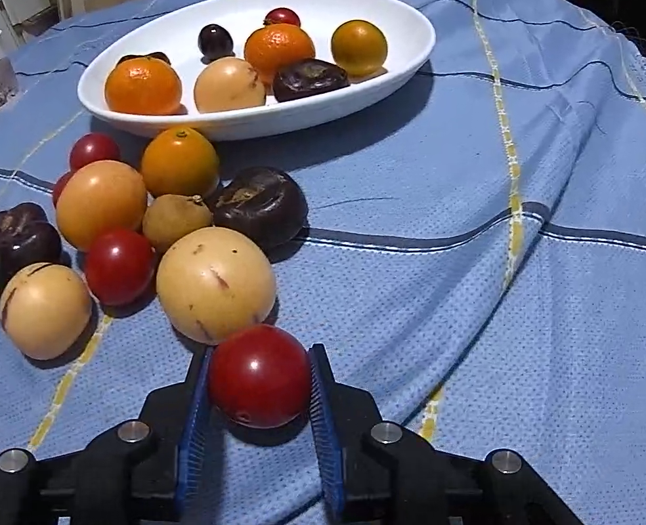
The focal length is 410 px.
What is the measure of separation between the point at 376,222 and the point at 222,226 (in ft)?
0.216

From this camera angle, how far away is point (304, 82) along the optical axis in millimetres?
199

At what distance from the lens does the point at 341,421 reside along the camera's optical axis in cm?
8.5

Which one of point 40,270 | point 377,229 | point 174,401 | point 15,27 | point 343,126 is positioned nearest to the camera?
point 174,401

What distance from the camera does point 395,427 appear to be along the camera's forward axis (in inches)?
3.20

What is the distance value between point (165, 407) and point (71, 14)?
5.547ft

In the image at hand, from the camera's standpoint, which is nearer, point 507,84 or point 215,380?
point 215,380

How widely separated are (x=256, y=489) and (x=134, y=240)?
10.3 cm

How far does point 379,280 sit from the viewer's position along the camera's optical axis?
0.156m

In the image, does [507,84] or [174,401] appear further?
[507,84]

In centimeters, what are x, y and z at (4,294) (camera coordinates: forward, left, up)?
(12.2, 12.4, -1.4)

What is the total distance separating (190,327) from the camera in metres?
0.125

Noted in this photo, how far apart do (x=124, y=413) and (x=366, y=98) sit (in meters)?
0.180

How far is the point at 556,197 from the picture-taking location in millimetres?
156

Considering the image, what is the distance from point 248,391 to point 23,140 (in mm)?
308

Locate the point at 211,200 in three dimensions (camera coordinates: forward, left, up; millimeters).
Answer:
(165, 47, 26)

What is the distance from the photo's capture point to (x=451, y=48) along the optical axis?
28.8 cm

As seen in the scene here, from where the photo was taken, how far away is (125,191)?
0.501 feet

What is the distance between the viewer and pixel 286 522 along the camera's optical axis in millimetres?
103

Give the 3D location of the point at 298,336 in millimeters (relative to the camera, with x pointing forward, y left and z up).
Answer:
(143, 9, -26)

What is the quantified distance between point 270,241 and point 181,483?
10.4 cm

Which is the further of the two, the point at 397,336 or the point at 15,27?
the point at 15,27

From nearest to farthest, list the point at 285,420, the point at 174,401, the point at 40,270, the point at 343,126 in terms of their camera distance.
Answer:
the point at 174,401
the point at 285,420
the point at 40,270
the point at 343,126
